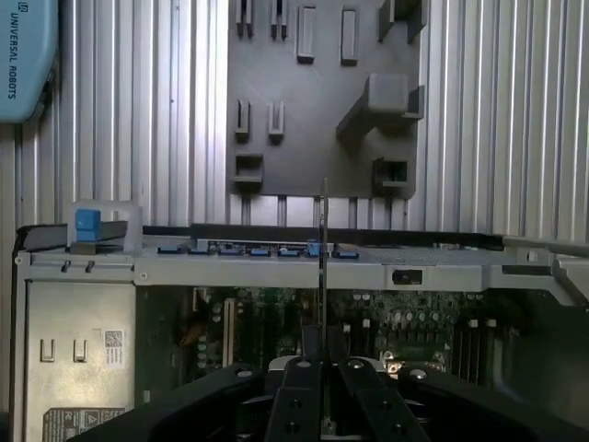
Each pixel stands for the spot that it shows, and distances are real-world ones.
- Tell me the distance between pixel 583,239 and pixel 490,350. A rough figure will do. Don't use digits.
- One hundred seventy-five millimetres
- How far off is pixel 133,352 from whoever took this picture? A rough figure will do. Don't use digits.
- Two hundred thirty millimetres
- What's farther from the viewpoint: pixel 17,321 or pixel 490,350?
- Pixel 490,350
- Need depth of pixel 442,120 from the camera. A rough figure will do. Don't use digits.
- Four hundred eight millimetres
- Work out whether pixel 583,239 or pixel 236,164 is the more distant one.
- Pixel 583,239
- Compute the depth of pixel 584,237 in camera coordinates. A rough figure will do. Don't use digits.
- Four hundred twenty millimetres
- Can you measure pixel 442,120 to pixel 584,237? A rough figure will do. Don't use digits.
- Two hundred nineteen millimetres
